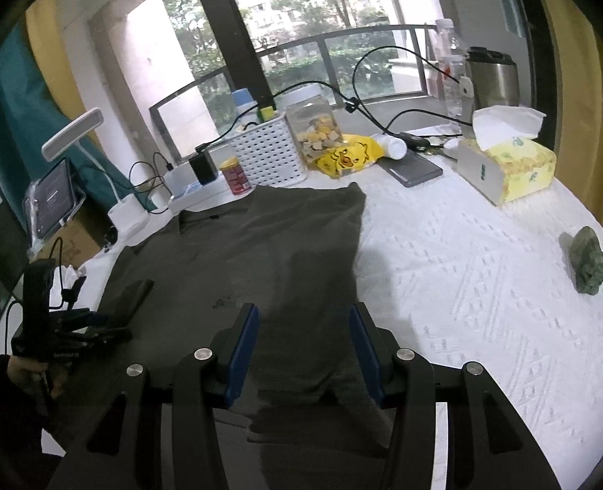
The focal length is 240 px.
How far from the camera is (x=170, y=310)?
0.257m

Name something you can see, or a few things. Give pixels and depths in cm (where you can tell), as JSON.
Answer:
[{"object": "dark olive shirt", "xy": [267, 255], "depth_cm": 26.5}, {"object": "white diamond-textured tablecloth", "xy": [483, 271], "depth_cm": 16.4}, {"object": "yellow tissue box", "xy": [510, 173]}]

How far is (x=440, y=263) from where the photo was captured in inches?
7.40

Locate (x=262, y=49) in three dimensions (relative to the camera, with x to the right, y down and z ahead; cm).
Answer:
(-29.8, -146.4, 136.1)

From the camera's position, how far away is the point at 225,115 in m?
1.741

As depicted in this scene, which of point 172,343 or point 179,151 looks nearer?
point 172,343

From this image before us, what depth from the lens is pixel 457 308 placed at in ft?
0.504

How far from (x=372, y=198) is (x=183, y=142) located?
2.113 metres

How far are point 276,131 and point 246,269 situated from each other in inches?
8.22

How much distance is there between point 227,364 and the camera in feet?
0.239

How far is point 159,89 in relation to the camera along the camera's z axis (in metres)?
1.437

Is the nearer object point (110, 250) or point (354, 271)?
point (354, 271)

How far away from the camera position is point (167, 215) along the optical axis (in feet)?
1.629

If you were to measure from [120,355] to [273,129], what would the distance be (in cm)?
38.1

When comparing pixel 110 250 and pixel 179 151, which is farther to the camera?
pixel 179 151

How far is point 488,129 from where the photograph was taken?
0.185 metres

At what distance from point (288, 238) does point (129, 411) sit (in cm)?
23.8

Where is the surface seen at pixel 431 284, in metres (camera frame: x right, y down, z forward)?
(0.108, 0.033, 0.178)
